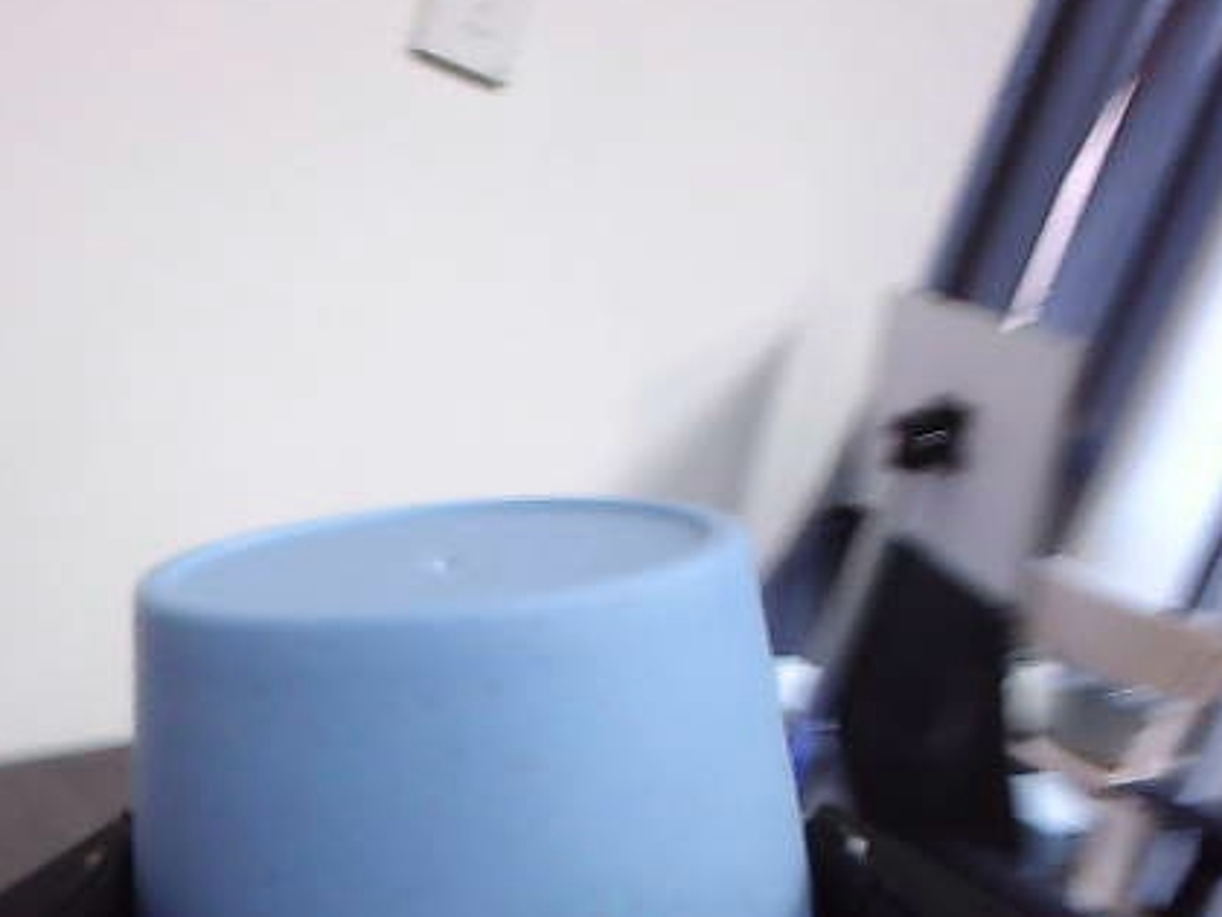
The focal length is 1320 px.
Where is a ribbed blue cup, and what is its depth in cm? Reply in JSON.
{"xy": [461, 732], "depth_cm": 9.2}
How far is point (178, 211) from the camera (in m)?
0.74
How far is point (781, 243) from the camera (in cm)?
113.8
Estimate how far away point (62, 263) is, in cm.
70.4
